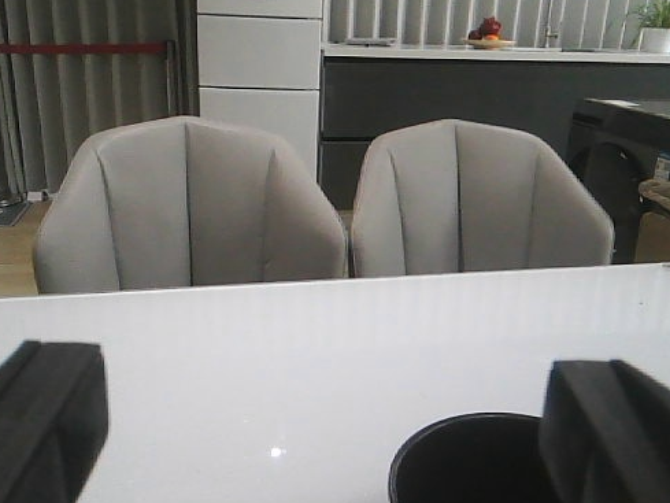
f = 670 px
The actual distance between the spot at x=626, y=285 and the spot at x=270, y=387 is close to 564 millimetres.
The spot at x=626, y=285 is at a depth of 959 millimetres.
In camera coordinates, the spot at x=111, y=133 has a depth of 1152 millimetres.
